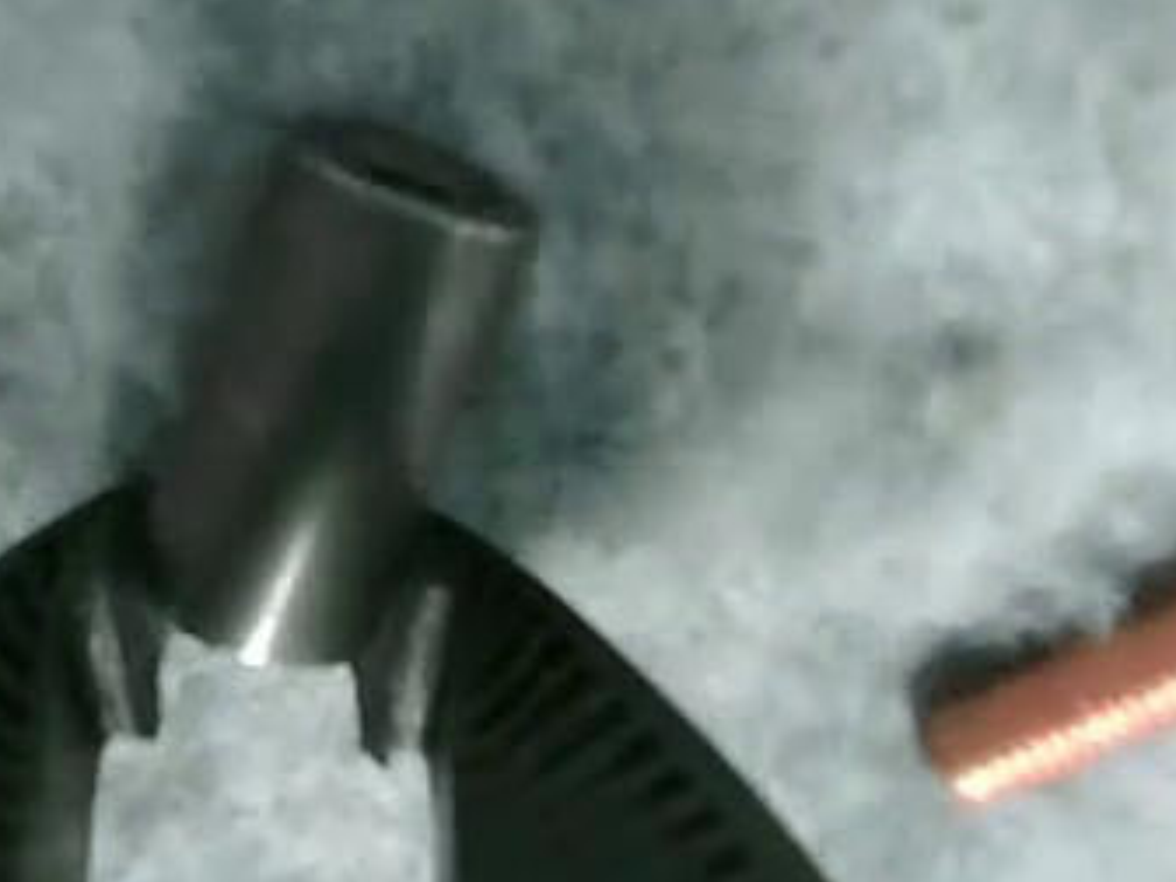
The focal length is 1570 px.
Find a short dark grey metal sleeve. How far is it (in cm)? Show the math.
Location: (379, 250)
Endpoints: (223, 646), (429, 145)
Apparent span = sqrt((429 - 223)^2 + (646 - 145)^2) = 542 px
Physical span ≈ 3.6 cm
Depth = focal length * physical span / apparent span = 1570 * 3.6 / 542 = 10.4 cm
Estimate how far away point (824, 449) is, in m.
0.11
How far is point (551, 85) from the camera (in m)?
0.11
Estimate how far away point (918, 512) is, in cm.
11.5
